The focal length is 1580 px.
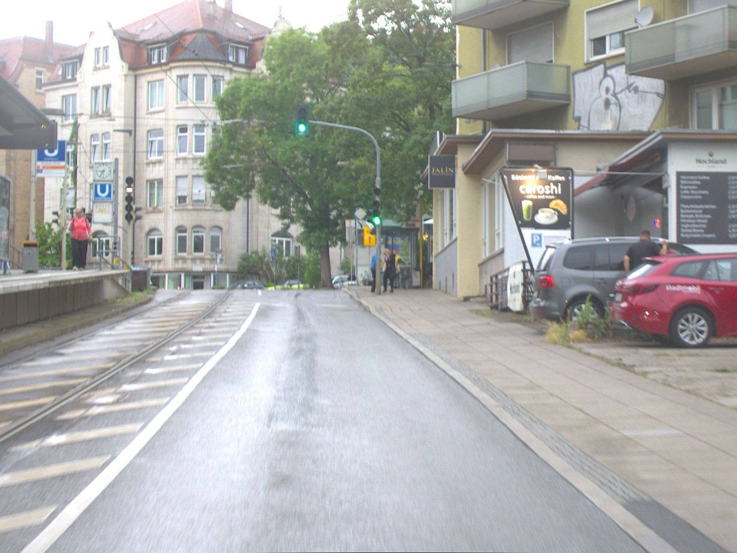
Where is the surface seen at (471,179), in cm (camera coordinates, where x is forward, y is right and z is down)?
(5029, 329, -308)

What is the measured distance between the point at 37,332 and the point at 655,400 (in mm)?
11271

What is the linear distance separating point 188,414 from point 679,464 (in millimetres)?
4835

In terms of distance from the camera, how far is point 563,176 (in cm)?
3256

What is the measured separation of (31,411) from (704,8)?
1161 inches

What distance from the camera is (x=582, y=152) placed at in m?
40.3

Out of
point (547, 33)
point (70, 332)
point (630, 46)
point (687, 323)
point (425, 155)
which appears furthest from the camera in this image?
point (425, 155)

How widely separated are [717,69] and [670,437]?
28.0 meters

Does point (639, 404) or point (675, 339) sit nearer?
point (639, 404)

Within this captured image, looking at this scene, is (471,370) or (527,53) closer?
(471,370)

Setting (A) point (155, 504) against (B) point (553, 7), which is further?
(B) point (553, 7)

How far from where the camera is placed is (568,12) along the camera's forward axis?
45.1 meters

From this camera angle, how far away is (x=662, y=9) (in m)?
41.0

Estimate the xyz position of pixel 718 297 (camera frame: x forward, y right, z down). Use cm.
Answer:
(2351, 523, 31)

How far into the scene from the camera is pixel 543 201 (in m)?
32.5

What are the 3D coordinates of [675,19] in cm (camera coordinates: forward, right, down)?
(4091, 797, -664)

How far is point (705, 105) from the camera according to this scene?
39812 mm

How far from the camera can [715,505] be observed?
30.5 feet

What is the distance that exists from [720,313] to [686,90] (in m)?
18.0

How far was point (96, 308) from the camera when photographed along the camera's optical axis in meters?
33.0

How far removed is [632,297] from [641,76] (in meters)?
19.0

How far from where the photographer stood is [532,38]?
153ft

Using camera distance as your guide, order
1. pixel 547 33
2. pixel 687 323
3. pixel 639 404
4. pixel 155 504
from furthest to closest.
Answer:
pixel 547 33, pixel 687 323, pixel 639 404, pixel 155 504
